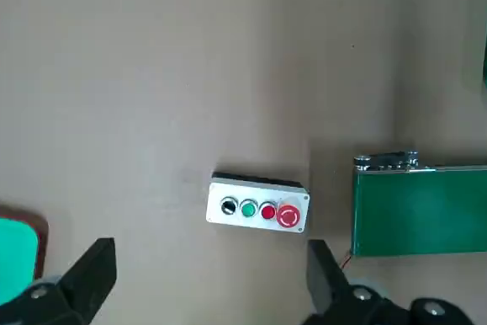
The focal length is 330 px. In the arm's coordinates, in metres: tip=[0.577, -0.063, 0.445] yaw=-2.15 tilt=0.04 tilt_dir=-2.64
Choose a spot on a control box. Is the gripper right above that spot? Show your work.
Control box: at (256, 205)
Spot straight below the gripper: (222, 131)
Gap right in the picture ≈ 0.056 m
Gap up in the picture ≈ -0.116 m
Picture right, in the arm's axes = (cos(yaw), sin(yaw)) = (cos(-2.15), sin(-2.15)) = (-0.547, -0.837)
Picture up, in the arm's axes = (-sin(yaw), cos(yaw)) = (0.837, -0.547)
Move = gap right × picture right + gap up × picture up = 0.056 × (-0.547, -0.837) + (-0.116) × (0.837, -0.547) = (-0.128, 0.017) m
Target = tip + move = (0.577, -0.063) + (-0.128, 0.017) = (0.449, -0.046) m
Length of the move = √((-0.128)² + 0.017²) = 0.129 m
Lined up (within 0.02 m)? 0.129 ≥ 0.02, so no
